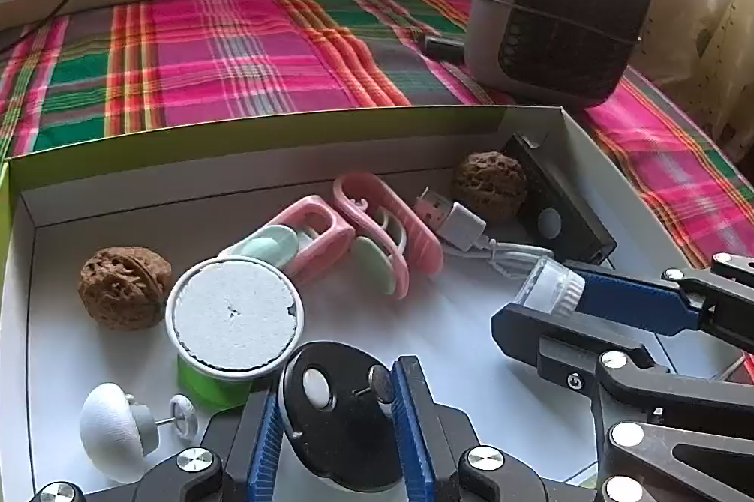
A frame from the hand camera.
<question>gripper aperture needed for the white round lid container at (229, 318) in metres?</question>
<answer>0.034 m</answer>
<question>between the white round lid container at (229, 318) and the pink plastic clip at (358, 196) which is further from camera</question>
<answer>the pink plastic clip</answer>
